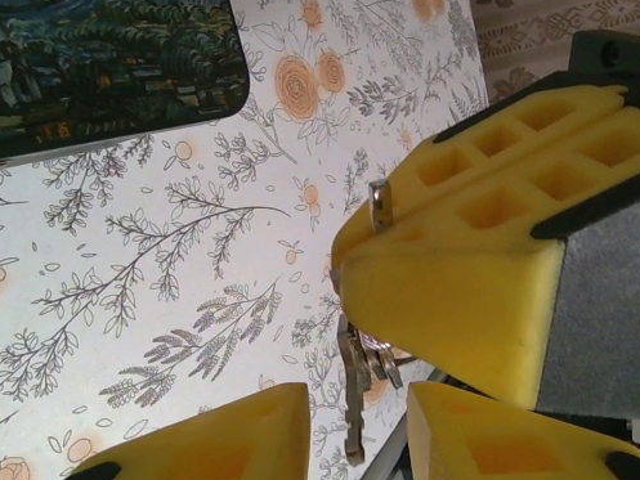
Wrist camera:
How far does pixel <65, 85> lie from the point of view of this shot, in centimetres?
Approx. 11.9 centimetres.

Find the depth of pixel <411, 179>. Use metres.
Approx. 0.102 metres.

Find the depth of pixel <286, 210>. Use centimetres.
Approx. 29.4 centimetres.

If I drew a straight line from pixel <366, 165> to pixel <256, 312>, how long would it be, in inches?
Approx. 5.7 inches.

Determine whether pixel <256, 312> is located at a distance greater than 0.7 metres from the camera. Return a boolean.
False

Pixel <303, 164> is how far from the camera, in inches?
Approx. 12.1 inches.

